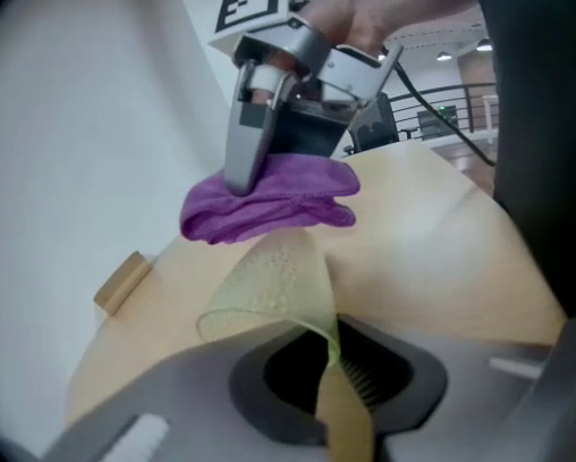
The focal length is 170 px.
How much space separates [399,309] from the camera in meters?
0.11

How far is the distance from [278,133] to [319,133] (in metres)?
0.04

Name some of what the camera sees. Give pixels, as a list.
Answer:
- mug (274, 282)

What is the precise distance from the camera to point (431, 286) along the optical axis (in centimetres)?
10.3

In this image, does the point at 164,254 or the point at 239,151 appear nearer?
the point at 239,151

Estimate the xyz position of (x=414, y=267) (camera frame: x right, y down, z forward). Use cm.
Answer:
(11.2, 3.4, 12.5)

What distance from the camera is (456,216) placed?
13.3 centimetres

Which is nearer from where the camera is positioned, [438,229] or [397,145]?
[438,229]

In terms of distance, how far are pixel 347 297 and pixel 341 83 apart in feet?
0.56

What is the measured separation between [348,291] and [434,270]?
0.08 m

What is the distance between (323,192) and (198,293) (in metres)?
0.26

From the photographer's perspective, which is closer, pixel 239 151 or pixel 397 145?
pixel 239 151

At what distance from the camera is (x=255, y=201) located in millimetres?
148

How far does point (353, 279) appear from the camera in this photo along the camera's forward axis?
0.498 ft

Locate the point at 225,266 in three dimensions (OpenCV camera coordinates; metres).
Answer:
(-0.111, 0.061, 0.296)

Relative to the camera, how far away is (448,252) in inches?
4.45

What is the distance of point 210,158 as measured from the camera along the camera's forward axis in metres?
0.97

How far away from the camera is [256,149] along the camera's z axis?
0.392ft
